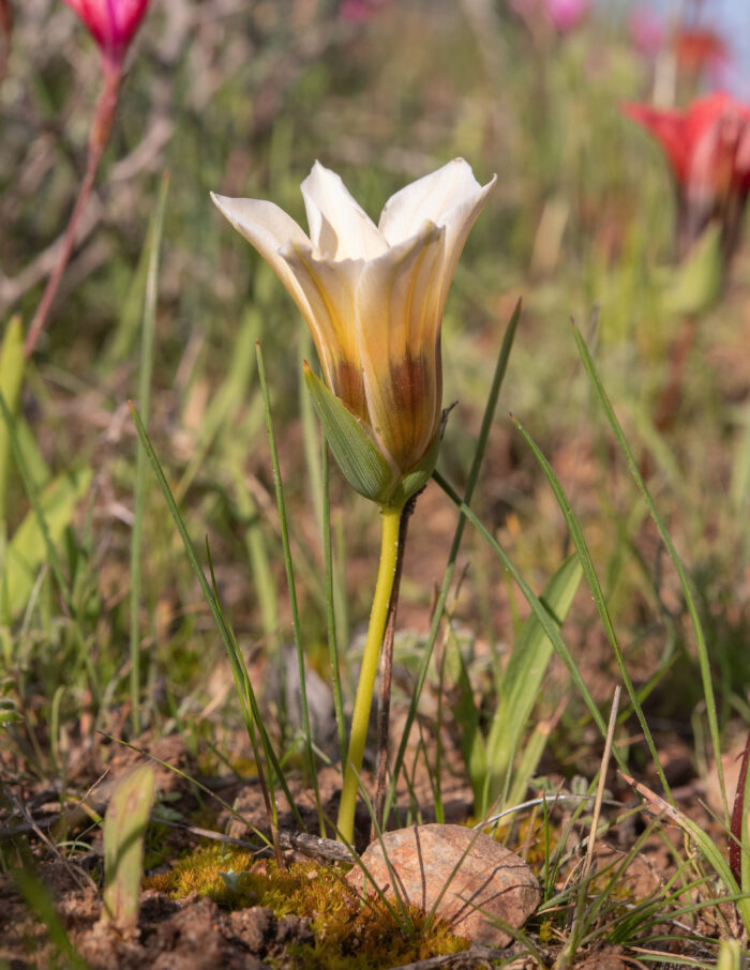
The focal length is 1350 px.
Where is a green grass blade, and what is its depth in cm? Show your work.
Position in the image: (143, 460)
Edges: (134, 730), (164, 178)
Apparent size = √((164 - 134)² + (730 - 178)²) = 553 px
True size ≈ 7.8 cm
Distance = focal length · true size / apparent size = 1350 · 7.8 / 553 = 19.0 cm
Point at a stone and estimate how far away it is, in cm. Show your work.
Position in the image: (467, 887)
Edges: (366, 850), (538, 904)
Apparent size = √((538 - 366)² + (904 - 850)²) = 180 px
True size ≈ 2.1 cm
Distance = focal length · true size / apparent size = 1350 · 2.1 / 180 = 15.8 cm
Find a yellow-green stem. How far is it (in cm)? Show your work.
Position in the image: (368, 669)
Edges: (345, 839), (393, 509)
Apparent size = √((393 - 345)² + (839 - 509)²) = 333 px
True size ≈ 3.9 cm
Distance = focal length · true size / apparent size = 1350 · 3.9 / 333 = 15.8 cm
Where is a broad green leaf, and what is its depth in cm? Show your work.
Position in the image: (526, 679)
Edges: (481, 807), (573, 555)
Apparent size = √((573 - 481)² + (807 - 555)²) = 268 px
True size ≈ 3.5 cm
Distance = focal length · true size / apparent size = 1350 · 3.5 / 268 = 17.6 cm
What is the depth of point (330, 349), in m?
0.153
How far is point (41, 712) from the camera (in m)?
0.203
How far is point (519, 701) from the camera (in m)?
0.177
